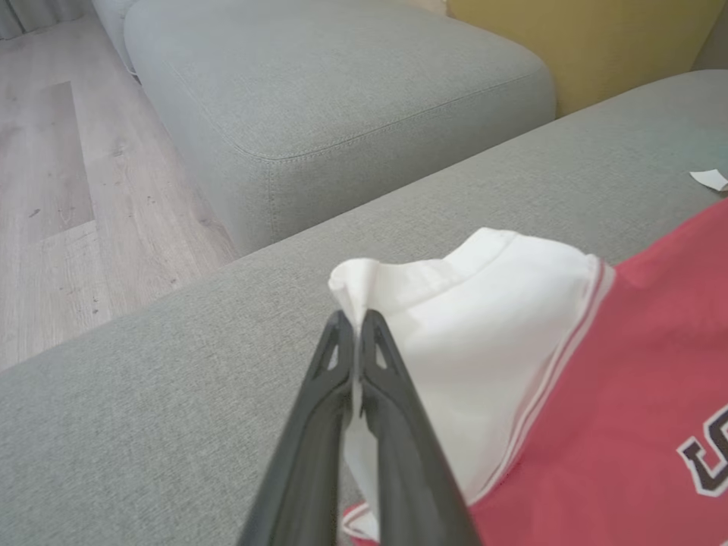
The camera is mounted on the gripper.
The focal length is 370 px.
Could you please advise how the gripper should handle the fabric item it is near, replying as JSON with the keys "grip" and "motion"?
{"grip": "Pinch the cloth gently but firmly between the fingertips", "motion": "Lift slowly and avoid sharp tugs so the fabric doesn't stretch or slip"}
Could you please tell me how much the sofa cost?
I'm afraid I can't tell the sofa's price from this photo.
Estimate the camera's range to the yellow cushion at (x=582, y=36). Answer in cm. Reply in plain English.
It's about 60.4 cm away.
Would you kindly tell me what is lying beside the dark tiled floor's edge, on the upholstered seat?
The floor is actually light wood-look planks rather than dark tiles, and a red and white garment is lying on the seat.
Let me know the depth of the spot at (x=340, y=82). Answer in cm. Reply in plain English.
Around 52.0 cm.
